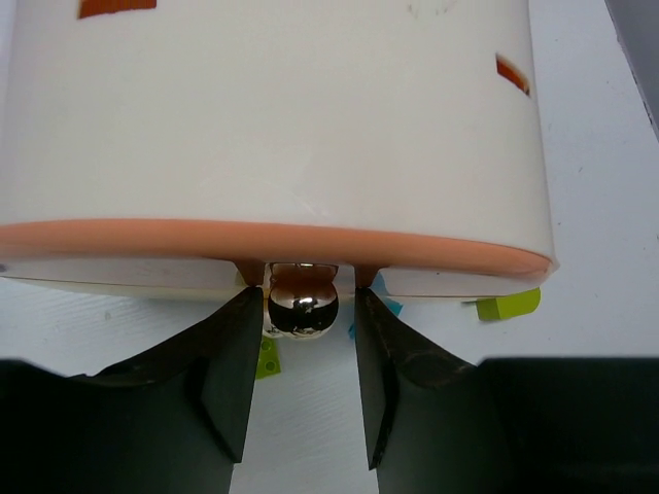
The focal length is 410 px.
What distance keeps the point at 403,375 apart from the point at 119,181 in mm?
74

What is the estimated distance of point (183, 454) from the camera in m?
0.066

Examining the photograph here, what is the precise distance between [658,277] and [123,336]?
53.6 cm

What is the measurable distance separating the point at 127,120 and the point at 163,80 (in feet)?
0.042

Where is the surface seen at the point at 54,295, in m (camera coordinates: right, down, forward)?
(-0.201, 0.034, 0.300)

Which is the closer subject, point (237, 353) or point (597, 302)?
point (237, 353)

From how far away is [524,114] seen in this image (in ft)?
0.429

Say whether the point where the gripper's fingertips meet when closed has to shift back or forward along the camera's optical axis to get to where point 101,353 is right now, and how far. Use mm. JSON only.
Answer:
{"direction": "forward", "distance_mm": 153}

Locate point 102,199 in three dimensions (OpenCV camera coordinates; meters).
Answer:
(-0.050, -0.012, 0.091)

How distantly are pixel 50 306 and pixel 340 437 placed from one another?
0.815ft

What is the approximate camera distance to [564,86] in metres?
0.447

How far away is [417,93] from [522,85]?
0.047 m

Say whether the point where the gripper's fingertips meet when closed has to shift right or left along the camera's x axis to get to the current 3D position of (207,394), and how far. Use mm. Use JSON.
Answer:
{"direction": "left", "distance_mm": 17}

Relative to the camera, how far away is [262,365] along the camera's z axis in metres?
0.315

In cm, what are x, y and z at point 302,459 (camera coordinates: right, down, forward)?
(-1.6, 16.9, 32.5)

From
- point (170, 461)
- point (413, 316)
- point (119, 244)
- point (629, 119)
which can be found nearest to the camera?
point (170, 461)

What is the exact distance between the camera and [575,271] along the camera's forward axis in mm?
413

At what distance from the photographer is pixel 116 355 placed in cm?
30.4

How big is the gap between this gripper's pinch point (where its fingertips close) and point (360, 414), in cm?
23.0

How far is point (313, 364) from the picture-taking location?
1.108 ft

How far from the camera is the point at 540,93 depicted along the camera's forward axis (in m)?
0.438

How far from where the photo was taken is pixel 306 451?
12.85 inches

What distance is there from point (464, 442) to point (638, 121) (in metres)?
0.578

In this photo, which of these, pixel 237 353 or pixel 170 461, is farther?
pixel 237 353

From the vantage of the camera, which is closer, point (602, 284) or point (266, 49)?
point (266, 49)

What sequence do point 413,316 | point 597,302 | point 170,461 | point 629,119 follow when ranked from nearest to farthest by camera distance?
1. point 170,461
2. point 413,316
3. point 597,302
4. point 629,119

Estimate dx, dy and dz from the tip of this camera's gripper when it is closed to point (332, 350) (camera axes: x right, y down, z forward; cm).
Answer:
(1.4, 6.8, 19.4)
